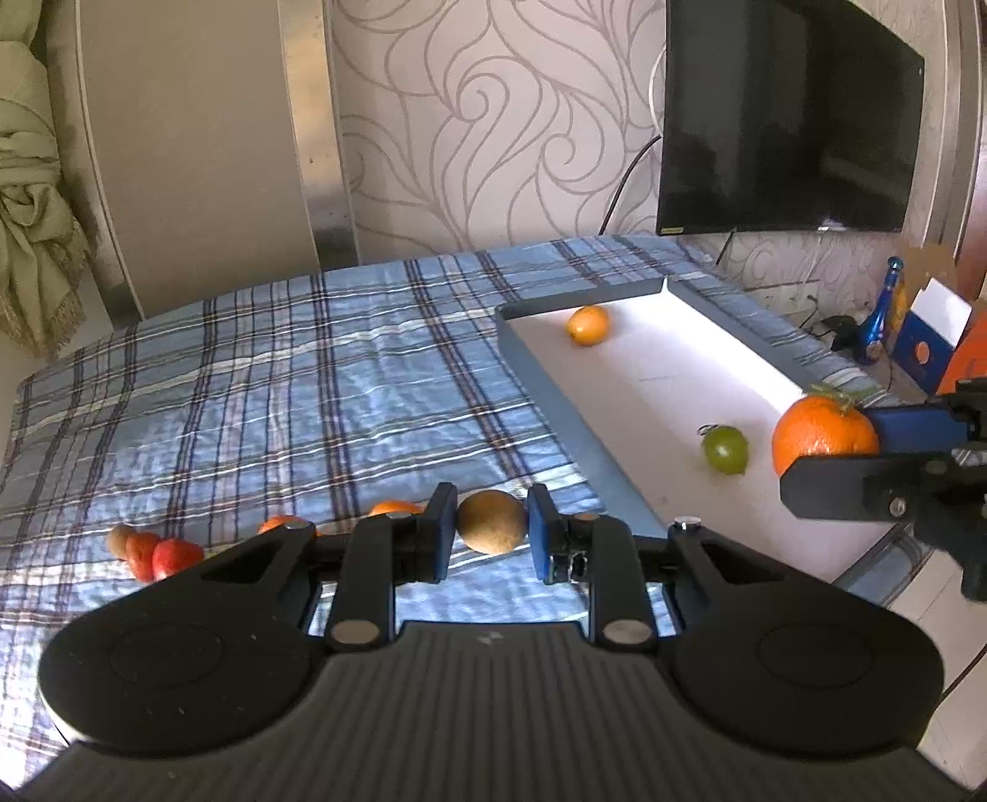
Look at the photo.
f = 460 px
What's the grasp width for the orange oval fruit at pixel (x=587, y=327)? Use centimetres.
Maybe 3.6 cm.
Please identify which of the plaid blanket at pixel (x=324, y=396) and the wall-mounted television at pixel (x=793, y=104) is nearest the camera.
The plaid blanket is in front.
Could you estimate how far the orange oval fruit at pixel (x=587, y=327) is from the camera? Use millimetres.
Somewhere near 366 mm.
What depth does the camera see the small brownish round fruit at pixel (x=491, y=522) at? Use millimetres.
Its depth is about 134 mm.
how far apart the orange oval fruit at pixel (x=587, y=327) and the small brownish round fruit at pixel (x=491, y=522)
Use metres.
Straight line: 0.260 m.
